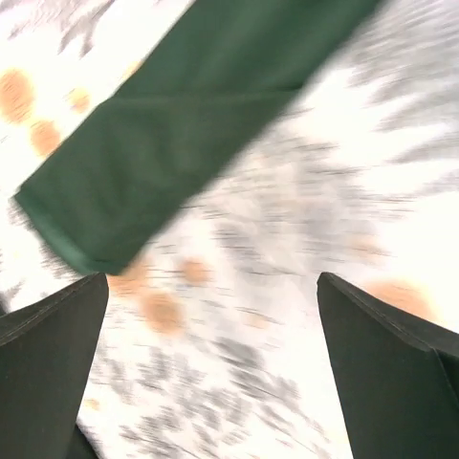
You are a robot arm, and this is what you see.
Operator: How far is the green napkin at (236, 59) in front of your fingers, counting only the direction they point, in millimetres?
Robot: It's 114 millimetres.
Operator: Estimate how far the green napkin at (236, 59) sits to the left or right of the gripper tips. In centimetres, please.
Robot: 1.2 centimetres to the right or so.
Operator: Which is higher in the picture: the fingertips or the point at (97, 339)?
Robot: The fingertips are higher in the picture.
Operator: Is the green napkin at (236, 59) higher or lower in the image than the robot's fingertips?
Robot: The green napkin at (236, 59) is higher in the image.
